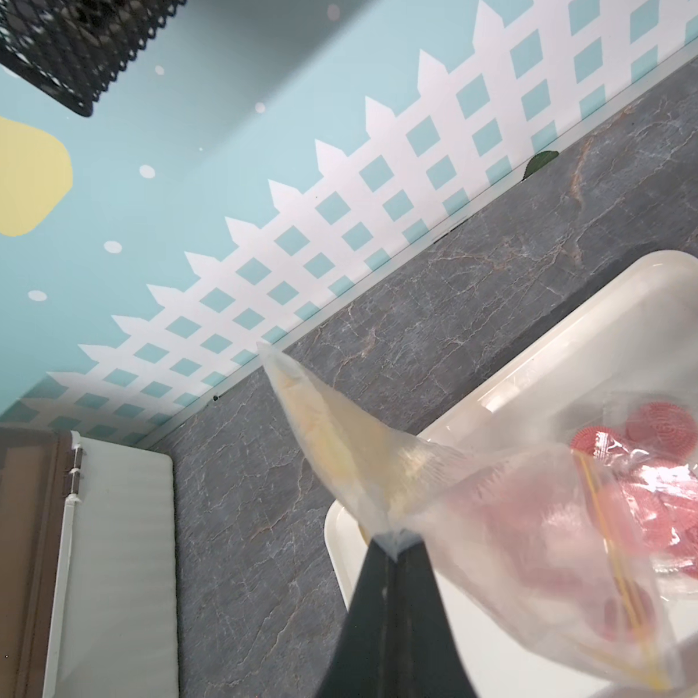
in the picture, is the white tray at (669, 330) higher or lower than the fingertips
Higher.
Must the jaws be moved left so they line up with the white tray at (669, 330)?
No.
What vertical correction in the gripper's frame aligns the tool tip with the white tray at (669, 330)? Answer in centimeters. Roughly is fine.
down 5
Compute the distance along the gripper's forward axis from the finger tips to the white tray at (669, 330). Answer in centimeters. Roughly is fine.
22
